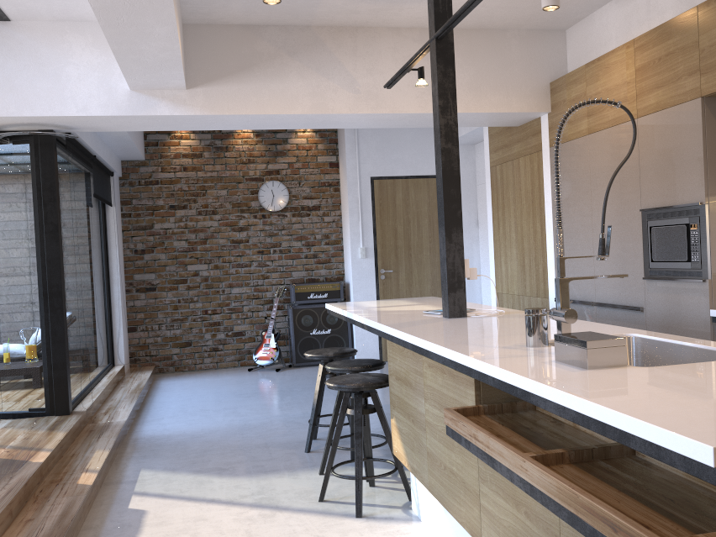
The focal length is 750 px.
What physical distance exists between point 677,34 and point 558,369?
2788 mm

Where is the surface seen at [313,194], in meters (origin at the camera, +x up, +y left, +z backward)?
(0.88, 0.53, -8.86)

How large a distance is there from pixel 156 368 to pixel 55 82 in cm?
433

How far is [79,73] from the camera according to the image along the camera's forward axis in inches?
194

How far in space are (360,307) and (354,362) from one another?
0.57 m

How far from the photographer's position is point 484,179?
850 cm

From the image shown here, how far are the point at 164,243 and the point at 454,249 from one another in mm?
5485

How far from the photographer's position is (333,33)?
5.26 meters

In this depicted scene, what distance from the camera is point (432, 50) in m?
3.78

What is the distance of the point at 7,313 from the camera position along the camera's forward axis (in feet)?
18.0

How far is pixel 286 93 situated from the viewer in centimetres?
520

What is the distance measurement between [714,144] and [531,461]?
9.35 feet

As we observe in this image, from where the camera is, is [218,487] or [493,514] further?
[218,487]

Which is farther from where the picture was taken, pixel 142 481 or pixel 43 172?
pixel 43 172

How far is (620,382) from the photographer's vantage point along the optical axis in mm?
1820

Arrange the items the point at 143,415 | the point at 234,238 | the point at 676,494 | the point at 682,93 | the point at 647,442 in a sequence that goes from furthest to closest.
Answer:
1. the point at 234,238
2. the point at 143,415
3. the point at 682,93
4. the point at 676,494
5. the point at 647,442

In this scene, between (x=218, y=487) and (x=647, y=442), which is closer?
(x=647, y=442)

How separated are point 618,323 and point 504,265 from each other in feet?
6.31

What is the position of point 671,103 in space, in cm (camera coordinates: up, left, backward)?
(92, -176, -413)

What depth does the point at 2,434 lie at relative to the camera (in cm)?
492

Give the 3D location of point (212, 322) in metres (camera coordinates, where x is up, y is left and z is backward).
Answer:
(-0.62, 1.68, -8.65)

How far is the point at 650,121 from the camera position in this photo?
4.33 meters

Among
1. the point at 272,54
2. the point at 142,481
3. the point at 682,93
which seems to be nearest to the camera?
the point at 682,93
